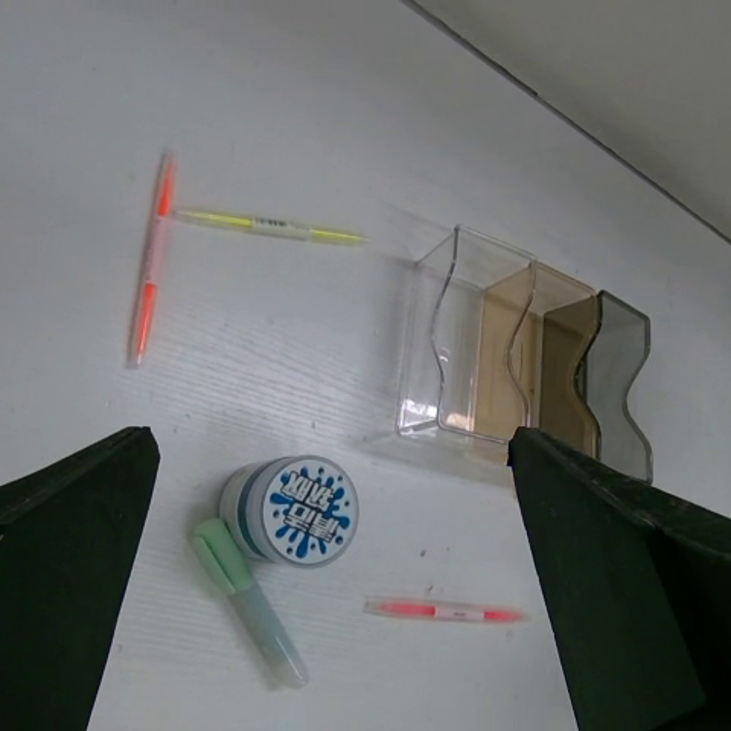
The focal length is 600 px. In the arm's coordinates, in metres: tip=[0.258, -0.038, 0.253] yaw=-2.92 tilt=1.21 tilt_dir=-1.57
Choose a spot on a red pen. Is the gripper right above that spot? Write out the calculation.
Red pen: at (446, 611)
Going straight down, the gripper lands at: (138, 496)
Gap right in the picture ≈ 0.234 m
Gap up in the picture ≈ -0.081 m
Picture right, in the arm's axes = (cos(yaw), sin(yaw)) = (cos(-2.92), sin(-2.92)) = (-0.976, -0.220)
Picture up, in the arm's axes = (-sin(yaw), cos(yaw)) = (0.220, -0.976)
Move = gap right · picture right + gap up · picture up = 0.234 · (-0.976, -0.220) + (-0.081) · (0.220, -0.976) = (-0.246, 0.028) m
Goal = tip + move = (0.258, -0.038) + (-0.246, 0.028) = (0.012, -0.010) m
Length of the move = √((-0.246)² + 0.028²) = 0.248 m
Lined up (within 0.02 m)? 0.248 ≥ 0.02, so no
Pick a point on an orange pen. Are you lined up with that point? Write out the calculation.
Orange pen: at (150, 274)
Going straight down, the gripper lands at: (138, 496)
Gap right in the picture ≈ -0.005 m (measured in the arm's xy plane; from this camera angle, the point appears right of the landing spot)
Gap up in the picture ≈ 0.140 m
Picture right, in the arm's axes = (cos(yaw), sin(yaw)) = (cos(-2.92), sin(-2.92)) = (-0.976, -0.220)
Picture up, in the arm's axes = (-sin(yaw), cos(yaw)) = (0.220, -0.976)
Move = gap right · picture right + gap up · picture up = -0.005 · (-0.976, -0.220) + 0.140 · (0.220, -0.976) = (0.036, -0.136) m
Goal = tip + move = (0.258, -0.038) + (0.036, -0.136) = (0.294, -0.174) m
Length of the move = √(0.036² + (-0.136)²) = 0.141 m
Lined up (within 0.02 m)? 0.141 ≥ 0.02, so no
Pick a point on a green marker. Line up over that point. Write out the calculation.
Green marker: at (248, 600)
Going straight down, the gripper lands at: (138, 496)
Gap right in the picture ≈ 0.072 m
Gap up in the picture ≈ -0.063 m
Picture right, in the arm's axes = (cos(yaw), sin(yaw)) = (cos(-2.92), sin(-2.92)) = (-0.976, -0.220)
Picture up, in the arm's axes = (-sin(yaw), cos(yaw)) = (0.220, -0.976)
Move = gap right · picture right + gap up · picture up = 0.072 · (-0.976, -0.220) + (-0.063) · (0.220, -0.976) = (-0.084, 0.046) m
Goal = tip + move = (0.258, -0.038) + (-0.084, 0.046) = (0.174, 0.008) m
Length of the move = √((-0.084)² + 0.046²) = 0.096 m
Lined up to begin with (within 0.02 m)? 0.096 ≥ 0.02, so no
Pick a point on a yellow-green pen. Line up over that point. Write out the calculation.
Yellow-green pen: at (267, 227)
Going straight down, the gripper lands at: (138, 496)
Gap right in the picture ≈ 0.074 m
Gap up in the picture ≈ 0.195 m
Picture right, in the arm's axes = (cos(yaw), sin(yaw)) = (cos(-2.92), sin(-2.92)) = (-0.976, -0.220)
Picture up, in the arm's axes = (-sin(yaw), cos(yaw)) = (0.220, -0.976)
Move = gap right · picture right + gap up · picture up = 0.074 · (-0.976, -0.220) + 0.195 · (0.220, -0.976) = (-0.029, -0.207) m
Goal = tip + move = (0.258, -0.038) + (-0.029, -0.207) = (0.229, -0.245) m
Length of the move = √((-0.029)² + (-0.207)²) = 0.209 m
Lined up to begin with (within 0.02 m)? 0.209 ≥ 0.02, so no
